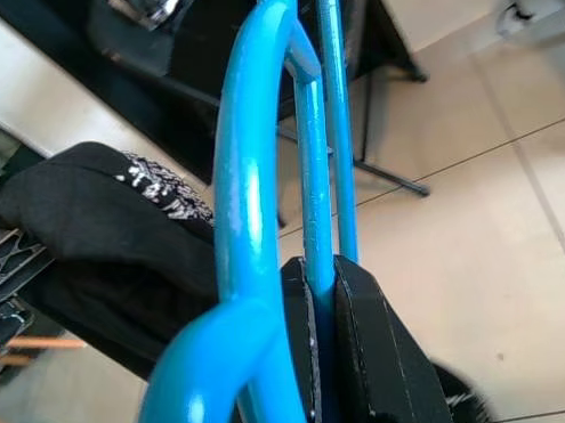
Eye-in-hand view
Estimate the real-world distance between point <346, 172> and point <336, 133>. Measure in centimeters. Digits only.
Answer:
1.1
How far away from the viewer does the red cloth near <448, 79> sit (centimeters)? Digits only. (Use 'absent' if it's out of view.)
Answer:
absent
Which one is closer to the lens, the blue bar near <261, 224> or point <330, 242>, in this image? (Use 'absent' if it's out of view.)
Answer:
blue bar near <261, 224>
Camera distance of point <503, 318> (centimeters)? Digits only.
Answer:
83.8
